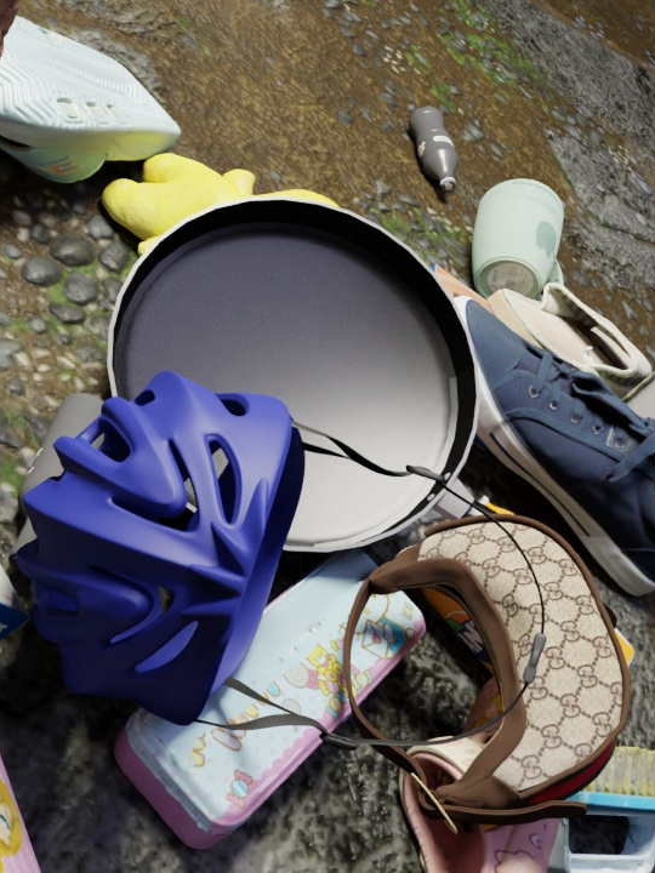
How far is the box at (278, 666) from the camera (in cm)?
59.6
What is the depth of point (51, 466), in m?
0.564
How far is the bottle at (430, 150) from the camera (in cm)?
111.4
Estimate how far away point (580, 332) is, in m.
0.959
